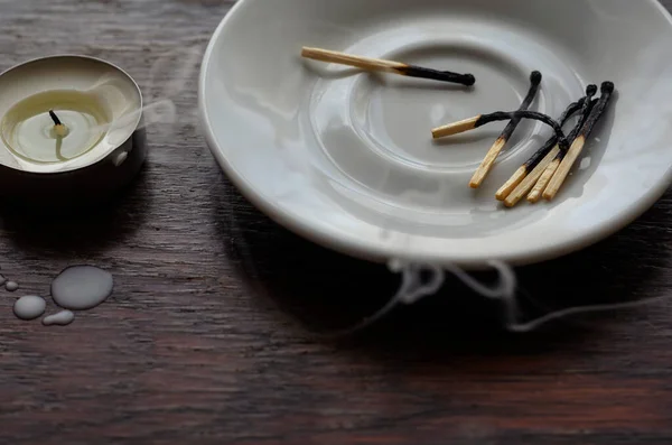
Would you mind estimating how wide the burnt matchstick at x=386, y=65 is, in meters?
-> 0.003 meters
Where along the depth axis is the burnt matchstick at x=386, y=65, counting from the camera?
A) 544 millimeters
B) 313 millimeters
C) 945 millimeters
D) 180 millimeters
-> B) 313 millimeters
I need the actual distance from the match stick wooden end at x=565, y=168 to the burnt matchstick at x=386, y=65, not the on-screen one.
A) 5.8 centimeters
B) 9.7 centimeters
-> A) 5.8 centimeters
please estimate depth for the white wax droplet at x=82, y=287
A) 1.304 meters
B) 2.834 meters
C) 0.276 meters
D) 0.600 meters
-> C) 0.276 meters
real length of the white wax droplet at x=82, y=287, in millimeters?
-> 14 millimeters
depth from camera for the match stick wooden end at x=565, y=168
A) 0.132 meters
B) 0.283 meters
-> B) 0.283 meters
